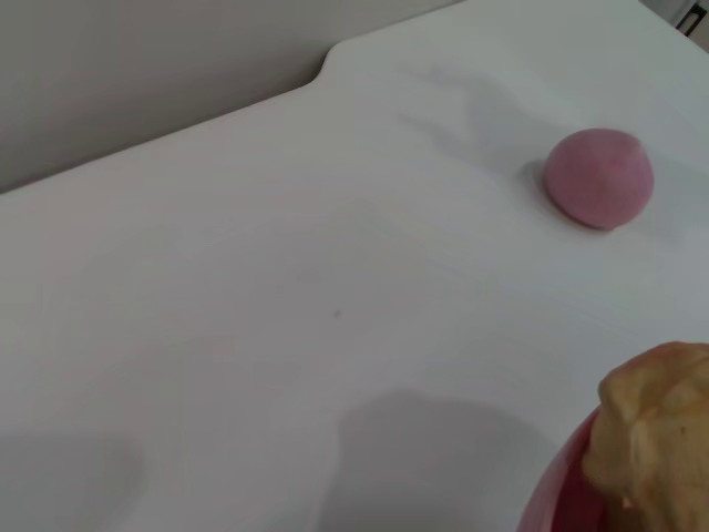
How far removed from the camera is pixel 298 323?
1.049 ft

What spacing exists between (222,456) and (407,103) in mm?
276

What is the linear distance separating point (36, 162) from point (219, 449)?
0.179 meters

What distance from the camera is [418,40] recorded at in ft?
1.652

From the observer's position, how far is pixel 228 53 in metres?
0.392

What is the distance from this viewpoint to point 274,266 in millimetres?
335

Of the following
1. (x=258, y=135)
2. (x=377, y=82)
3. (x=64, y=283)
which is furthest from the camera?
(x=377, y=82)

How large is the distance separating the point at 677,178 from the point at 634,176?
0.382ft

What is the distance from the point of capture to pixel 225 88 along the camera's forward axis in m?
0.412

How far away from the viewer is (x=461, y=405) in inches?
12.65

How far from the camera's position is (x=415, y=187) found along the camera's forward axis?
1.328 ft

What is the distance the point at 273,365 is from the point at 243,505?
63mm

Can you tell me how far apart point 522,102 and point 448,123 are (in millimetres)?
79

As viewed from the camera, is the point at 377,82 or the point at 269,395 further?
the point at 377,82

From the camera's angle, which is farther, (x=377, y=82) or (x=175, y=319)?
(x=377, y=82)

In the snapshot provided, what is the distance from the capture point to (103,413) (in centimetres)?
26.5

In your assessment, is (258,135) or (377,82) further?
(377,82)

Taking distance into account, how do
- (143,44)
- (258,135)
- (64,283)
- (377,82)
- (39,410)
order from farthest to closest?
(377,82) → (258,135) → (143,44) → (64,283) → (39,410)

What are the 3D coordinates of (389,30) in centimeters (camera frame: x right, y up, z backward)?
(3.1, 17.5, -49.9)

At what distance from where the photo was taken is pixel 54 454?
0.250 meters

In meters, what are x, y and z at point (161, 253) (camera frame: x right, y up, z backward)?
(-0.087, 0.007, -0.319)

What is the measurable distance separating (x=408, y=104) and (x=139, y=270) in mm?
227

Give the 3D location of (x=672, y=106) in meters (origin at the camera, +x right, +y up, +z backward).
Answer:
(0.271, 0.135, -0.567)
